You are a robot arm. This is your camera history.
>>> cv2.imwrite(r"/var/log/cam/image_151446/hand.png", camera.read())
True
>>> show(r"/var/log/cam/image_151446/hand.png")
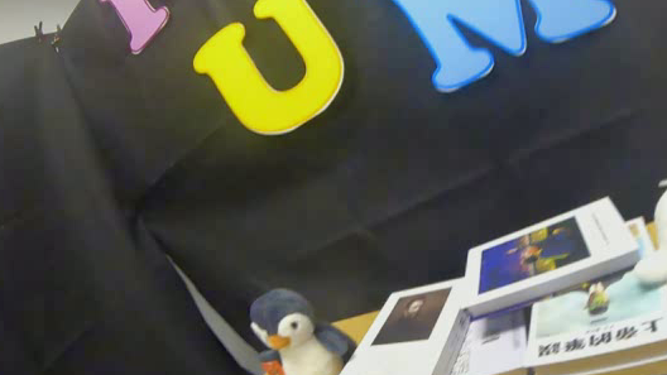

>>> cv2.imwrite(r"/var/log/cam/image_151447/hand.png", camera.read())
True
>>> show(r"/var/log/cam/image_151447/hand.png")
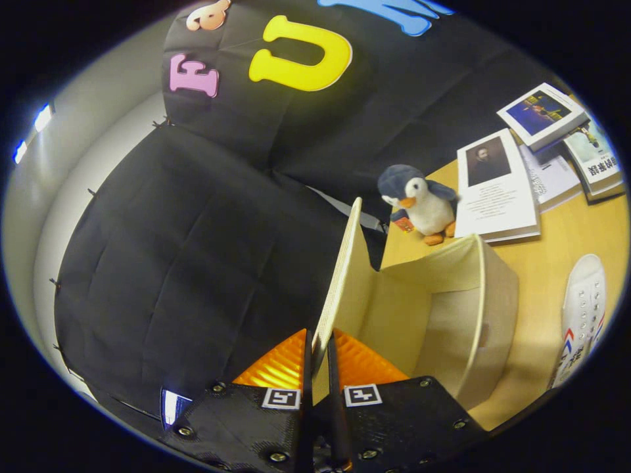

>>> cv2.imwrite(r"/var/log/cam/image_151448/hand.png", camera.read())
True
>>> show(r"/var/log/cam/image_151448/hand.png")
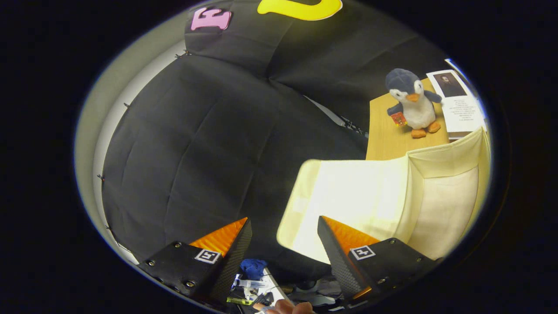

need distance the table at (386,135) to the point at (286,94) 615 mm.
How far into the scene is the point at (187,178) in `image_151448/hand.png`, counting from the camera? 589 mm.
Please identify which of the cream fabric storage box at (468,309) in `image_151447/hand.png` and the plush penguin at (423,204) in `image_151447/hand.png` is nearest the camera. The cream fabric storage box.
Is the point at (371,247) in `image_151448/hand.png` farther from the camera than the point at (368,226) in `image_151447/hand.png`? No.
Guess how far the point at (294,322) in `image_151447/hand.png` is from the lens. 865 mm.
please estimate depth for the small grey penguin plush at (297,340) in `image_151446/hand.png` 586 mm.
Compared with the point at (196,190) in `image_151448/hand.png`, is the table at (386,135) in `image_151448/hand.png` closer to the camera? Yes.
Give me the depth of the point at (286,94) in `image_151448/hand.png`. 769 mm.
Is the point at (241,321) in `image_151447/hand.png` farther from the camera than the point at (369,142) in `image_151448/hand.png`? Yes.
